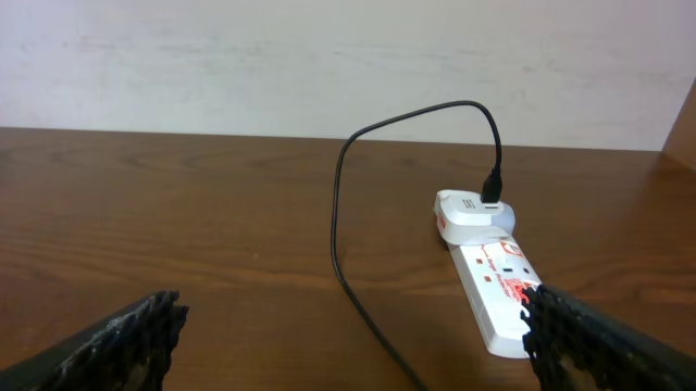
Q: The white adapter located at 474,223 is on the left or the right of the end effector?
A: right
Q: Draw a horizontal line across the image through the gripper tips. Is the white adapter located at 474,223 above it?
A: yes
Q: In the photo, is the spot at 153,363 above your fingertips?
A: no
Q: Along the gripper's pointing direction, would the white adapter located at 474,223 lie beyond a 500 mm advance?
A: no
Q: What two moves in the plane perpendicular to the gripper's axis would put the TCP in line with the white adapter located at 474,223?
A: right by 122 mm / down by 93 mm
